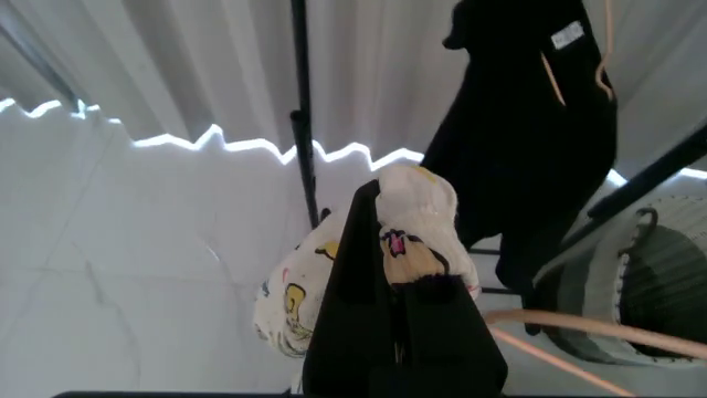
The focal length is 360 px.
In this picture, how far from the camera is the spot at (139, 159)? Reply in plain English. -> The spot at (139, 159) has a depth from the camera of 1.32 m.
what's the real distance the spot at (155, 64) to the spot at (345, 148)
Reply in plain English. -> The direct distance between the spot at (155, 64) and the spot at (345, 148) works out to 0.69 m.
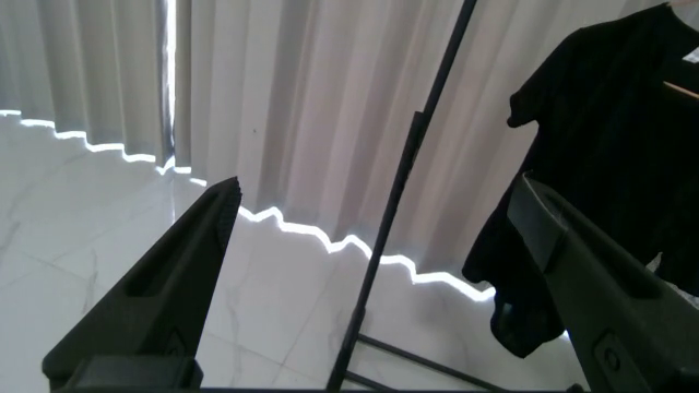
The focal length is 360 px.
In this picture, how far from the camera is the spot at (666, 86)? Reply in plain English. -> The spot at (666, 86) has a depth from the camera of 0.54 m.
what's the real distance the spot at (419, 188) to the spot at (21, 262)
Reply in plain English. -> The direct distance between the spot at (419, 188) and the spot at (21, 262) works out to 1.23 m.
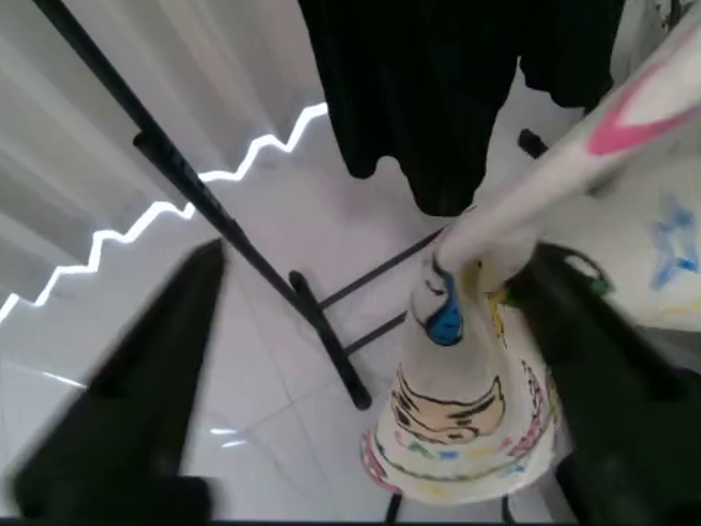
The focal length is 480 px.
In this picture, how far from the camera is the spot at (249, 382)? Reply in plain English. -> The spot at (249, 382) has a depth from the camera of 1.13 m.
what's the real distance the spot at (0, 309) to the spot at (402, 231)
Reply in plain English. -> The direct distance between the spot at (0, 309) and the spot at (402, 231) works out to 1.11 m.
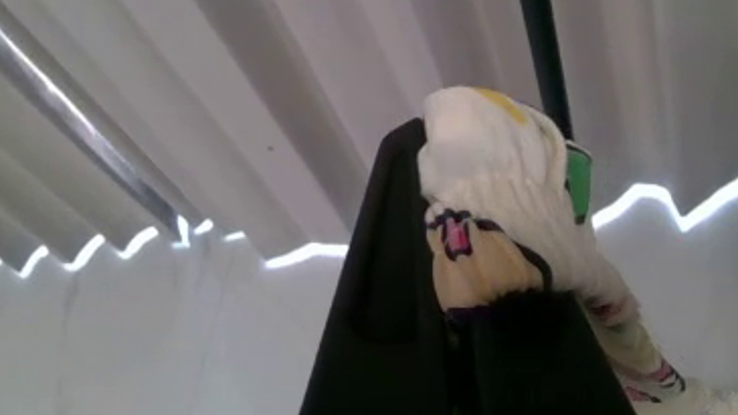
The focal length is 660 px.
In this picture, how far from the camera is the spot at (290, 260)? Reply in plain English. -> The spot at (290, 260) has a depth from the camera of 1.54 m.
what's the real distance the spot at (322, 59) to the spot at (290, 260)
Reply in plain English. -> The direct distance between the spot at (322, 59) and the spot at (290, 260) works out to 0.56 m.
